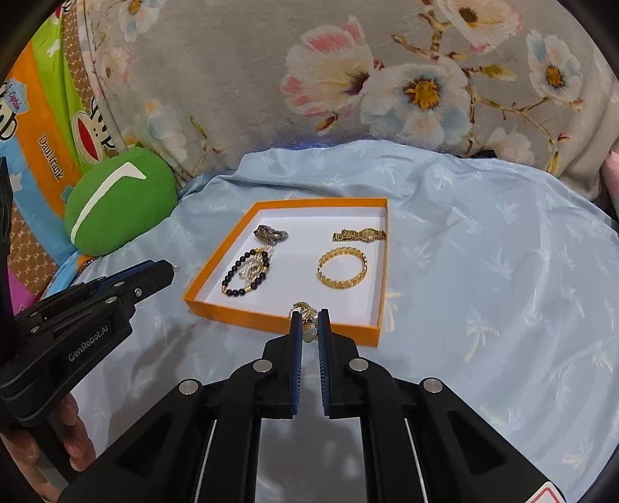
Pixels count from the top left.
Which has the larger depth value, the spot at (458, 366) or the spot at (217, 96)?
the spot at (217, 96)

How far is the spot at (317, 370) from me, looking through this camera?
18.5 centimetres

Which is nearer to us in this shot, the spot at (411, 310) or the spot at (361, 329)?
the spot at (361, 329)

Which is closer to the camera if you compare the spot at (429, 386) and the spot at (358, 245)?
the spot at (429, 386)

